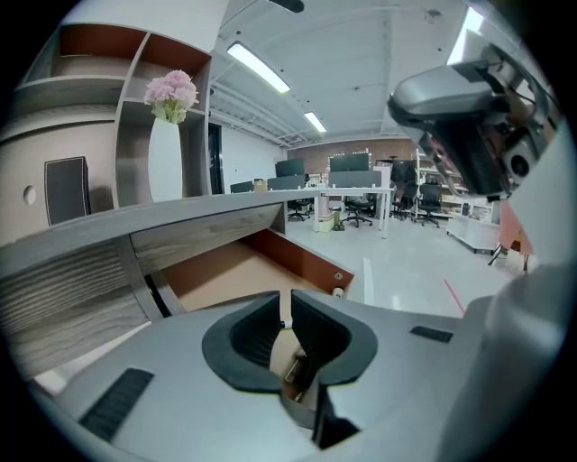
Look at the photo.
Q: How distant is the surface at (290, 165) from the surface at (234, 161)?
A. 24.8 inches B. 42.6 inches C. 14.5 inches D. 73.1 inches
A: D.
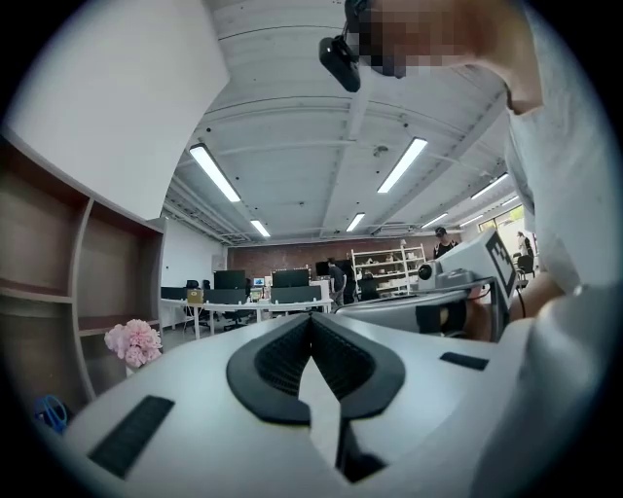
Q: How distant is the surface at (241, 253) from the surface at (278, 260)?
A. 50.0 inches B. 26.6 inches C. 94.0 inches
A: A.
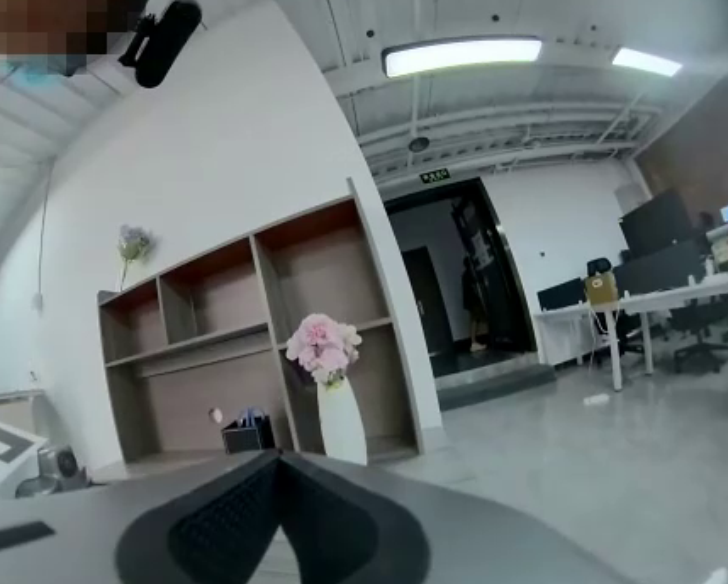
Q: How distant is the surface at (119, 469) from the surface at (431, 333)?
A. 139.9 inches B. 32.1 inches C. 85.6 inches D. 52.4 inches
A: A.
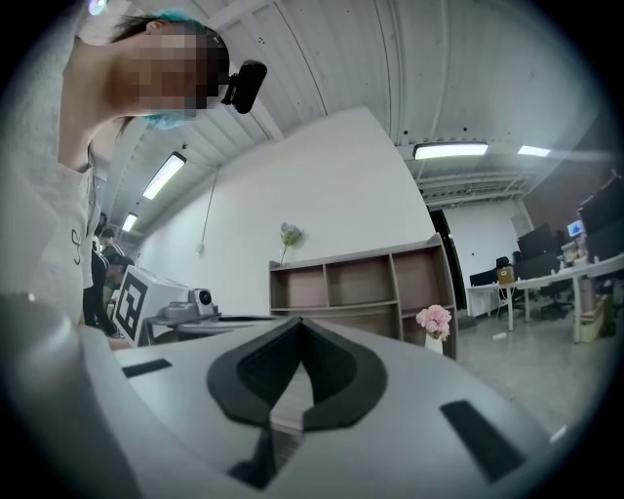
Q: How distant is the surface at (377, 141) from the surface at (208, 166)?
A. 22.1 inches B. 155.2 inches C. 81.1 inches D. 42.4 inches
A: C.
